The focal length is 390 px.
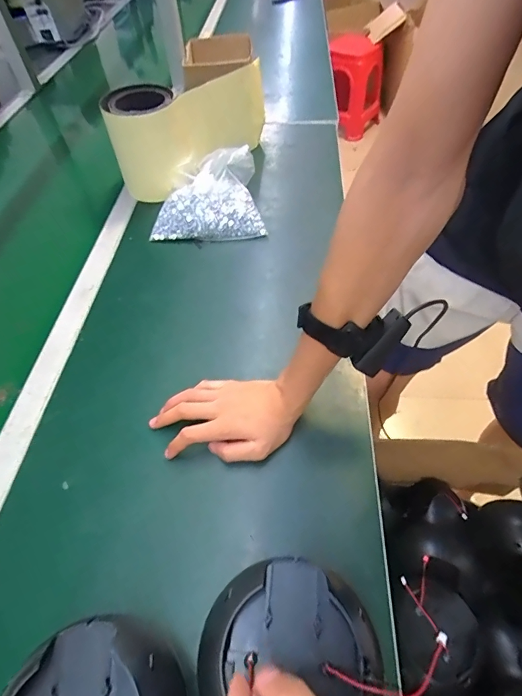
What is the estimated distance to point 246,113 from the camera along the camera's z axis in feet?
2.64

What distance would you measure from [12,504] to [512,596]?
2.216 feet

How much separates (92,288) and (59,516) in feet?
1.13

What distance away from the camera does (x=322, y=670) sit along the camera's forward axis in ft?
0.89

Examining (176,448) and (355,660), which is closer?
(355,660)

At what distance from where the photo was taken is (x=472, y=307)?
1.788 ft

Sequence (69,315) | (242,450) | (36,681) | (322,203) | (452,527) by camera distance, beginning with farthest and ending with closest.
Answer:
(322,203)
(452,527)
(69,315)
(242,450)
(36,681)

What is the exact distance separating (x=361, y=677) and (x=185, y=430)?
0.841 ft

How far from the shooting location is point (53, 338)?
1.792ft

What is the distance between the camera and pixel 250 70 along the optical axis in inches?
29.52

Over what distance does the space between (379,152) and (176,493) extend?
37.8 centimetres

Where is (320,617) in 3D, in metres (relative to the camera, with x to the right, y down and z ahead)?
(0.045, 0.203, 0.294)

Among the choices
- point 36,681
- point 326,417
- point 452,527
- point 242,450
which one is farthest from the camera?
point 452,527

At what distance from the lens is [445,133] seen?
0.23 meters

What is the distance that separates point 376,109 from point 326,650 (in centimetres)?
261.3

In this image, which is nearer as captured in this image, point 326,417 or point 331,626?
point 331,626

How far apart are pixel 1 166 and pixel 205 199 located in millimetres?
738

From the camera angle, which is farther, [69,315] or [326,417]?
[69,315]

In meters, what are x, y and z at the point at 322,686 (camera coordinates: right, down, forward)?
(0.041, 0.227, 0.262)

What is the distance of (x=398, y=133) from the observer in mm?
246

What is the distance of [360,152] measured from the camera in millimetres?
2200

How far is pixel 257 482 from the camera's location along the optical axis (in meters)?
0.43

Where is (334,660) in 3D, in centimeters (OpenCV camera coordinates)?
(5.2, 22.0, 27.5)
